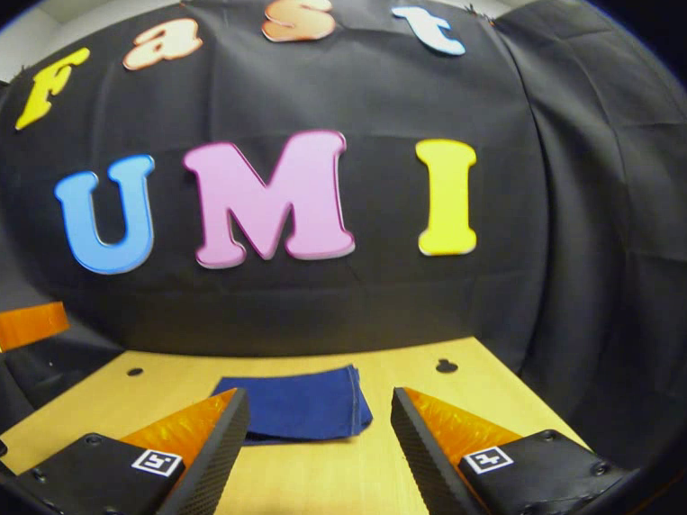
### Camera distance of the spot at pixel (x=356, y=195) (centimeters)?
Maybe 60.6 cm.

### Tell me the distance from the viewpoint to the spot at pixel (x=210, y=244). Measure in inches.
The depth is 23.3 in.

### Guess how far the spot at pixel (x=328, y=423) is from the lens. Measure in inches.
Around 17.0 in.

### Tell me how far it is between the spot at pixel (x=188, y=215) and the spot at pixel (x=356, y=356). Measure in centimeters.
The distance is about 57.3 cm.

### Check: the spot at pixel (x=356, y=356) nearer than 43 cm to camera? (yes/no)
No

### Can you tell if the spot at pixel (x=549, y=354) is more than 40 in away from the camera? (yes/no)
No

